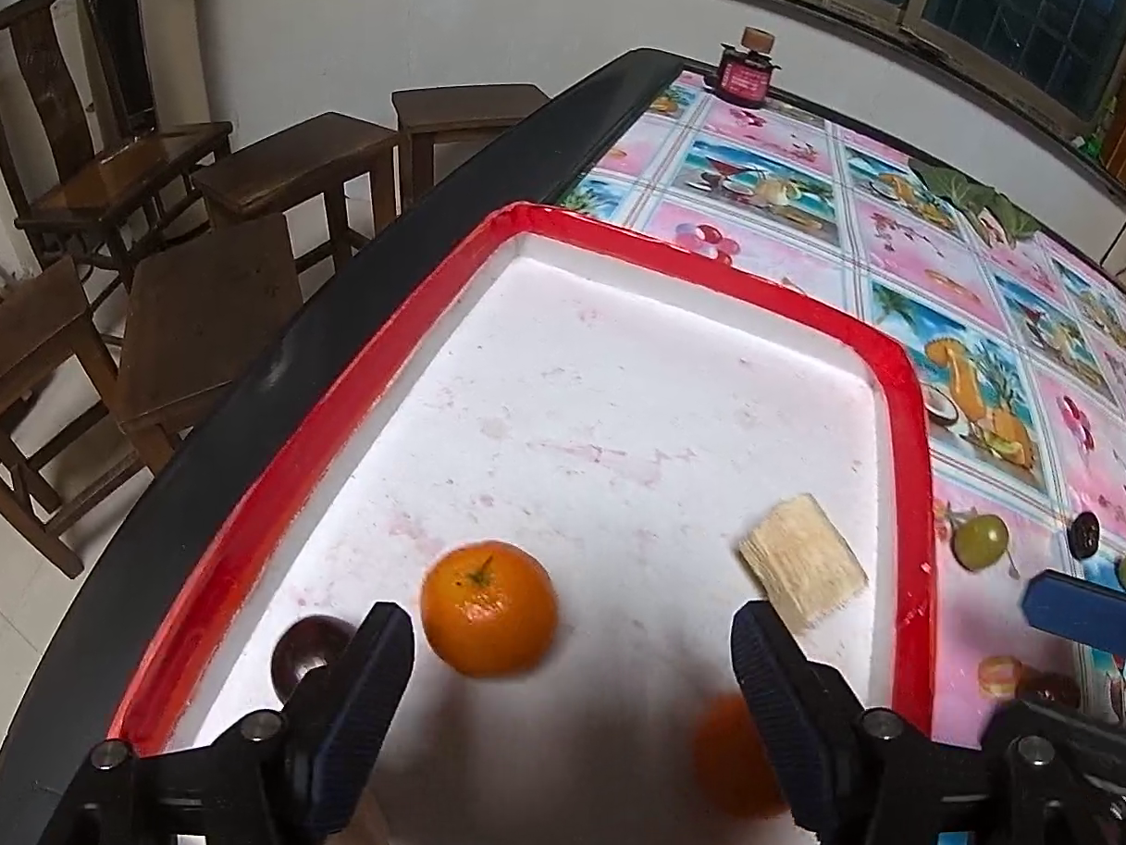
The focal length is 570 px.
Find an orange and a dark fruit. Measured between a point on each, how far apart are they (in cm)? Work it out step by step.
Orange: pixel (488, 608), depth ≈ 13.5 cm
Dark fruit: pixel (314, 638), depth ≈ 13.1 cm
Gap in the image plane ≈ 4.7 cm
Depth gap = 13.5 - 13.1 = 0.4 cm
Distance = √(gap in the image plane² + depth gap²) = √(4.7² + 0.4²) = 4.7 cm
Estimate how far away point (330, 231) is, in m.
1.22
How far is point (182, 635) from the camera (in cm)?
12.2
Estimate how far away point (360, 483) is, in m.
0.19
